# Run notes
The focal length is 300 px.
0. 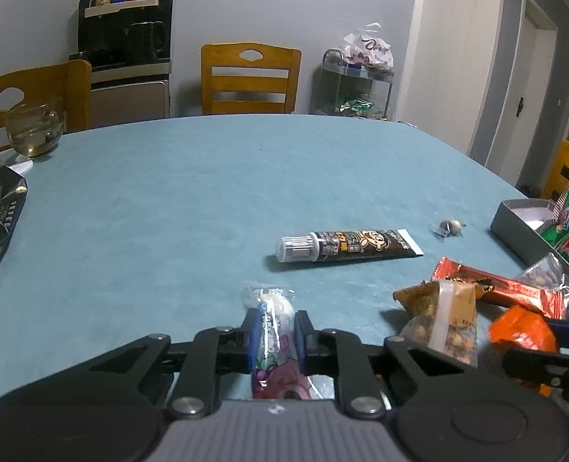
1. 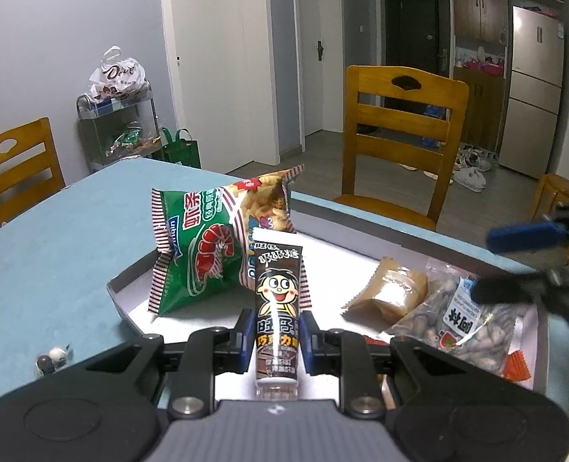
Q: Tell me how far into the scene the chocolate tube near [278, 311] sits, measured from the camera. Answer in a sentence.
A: I'd say 14 cm.
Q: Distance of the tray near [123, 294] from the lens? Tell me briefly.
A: 21 cm from the camera.
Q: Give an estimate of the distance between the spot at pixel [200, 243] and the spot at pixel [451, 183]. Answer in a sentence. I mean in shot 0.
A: My estimate is 38 cm.
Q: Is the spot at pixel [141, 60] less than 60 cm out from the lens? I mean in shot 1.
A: No
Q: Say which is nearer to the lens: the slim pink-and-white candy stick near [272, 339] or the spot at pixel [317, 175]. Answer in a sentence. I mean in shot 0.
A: The nearer one is the slim pink-and-white candy stick near [272, 339].
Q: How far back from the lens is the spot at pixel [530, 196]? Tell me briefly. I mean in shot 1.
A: 200 cm.
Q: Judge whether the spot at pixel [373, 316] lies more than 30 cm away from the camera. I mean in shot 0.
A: No
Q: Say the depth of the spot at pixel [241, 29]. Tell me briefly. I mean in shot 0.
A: Looks like 114 cm.
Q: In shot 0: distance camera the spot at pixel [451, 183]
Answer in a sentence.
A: I'd say 41 cm.
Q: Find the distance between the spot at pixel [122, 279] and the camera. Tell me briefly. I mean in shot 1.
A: Roughly 21 cm.
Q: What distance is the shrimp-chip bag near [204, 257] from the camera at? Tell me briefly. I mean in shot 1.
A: Around 20 cm.
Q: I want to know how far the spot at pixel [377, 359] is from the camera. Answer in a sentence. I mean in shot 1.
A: It's 9 cm away.
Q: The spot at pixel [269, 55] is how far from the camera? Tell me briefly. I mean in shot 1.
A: Approximately 199 cm.
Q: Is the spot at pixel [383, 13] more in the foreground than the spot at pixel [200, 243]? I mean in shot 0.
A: No
